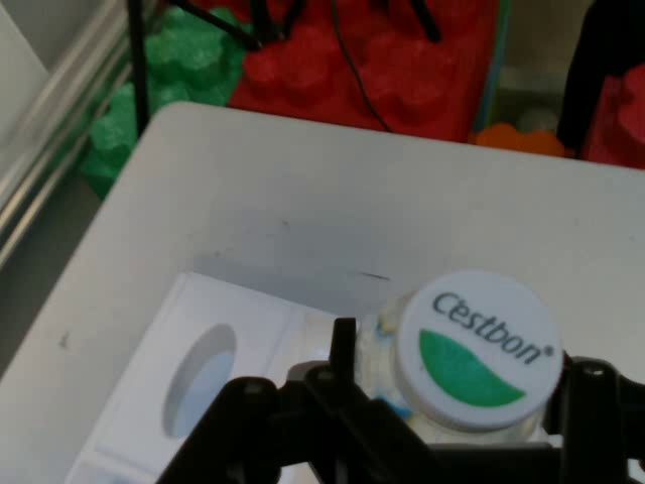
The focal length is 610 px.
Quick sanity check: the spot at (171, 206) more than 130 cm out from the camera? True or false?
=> false
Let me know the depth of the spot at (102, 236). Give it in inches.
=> Roughly 25 in from the viewpoint.
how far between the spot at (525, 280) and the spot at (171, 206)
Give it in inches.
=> The distance is about 14 in.
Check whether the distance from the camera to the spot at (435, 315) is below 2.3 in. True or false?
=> false
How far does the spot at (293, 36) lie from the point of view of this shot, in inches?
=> Maybe 32 in.
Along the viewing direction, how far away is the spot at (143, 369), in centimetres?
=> I'd say 45 cm.
